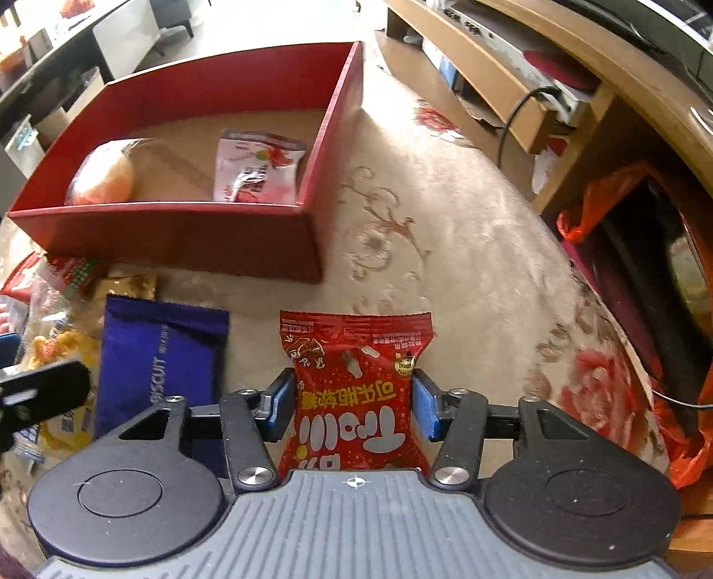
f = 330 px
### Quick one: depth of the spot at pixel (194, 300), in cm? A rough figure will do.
19

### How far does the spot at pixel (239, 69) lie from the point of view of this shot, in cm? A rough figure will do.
22

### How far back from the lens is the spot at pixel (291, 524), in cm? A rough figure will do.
4

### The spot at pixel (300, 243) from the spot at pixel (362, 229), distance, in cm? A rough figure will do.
7

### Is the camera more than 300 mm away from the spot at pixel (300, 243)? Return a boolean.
False

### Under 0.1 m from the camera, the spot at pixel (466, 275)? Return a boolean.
False

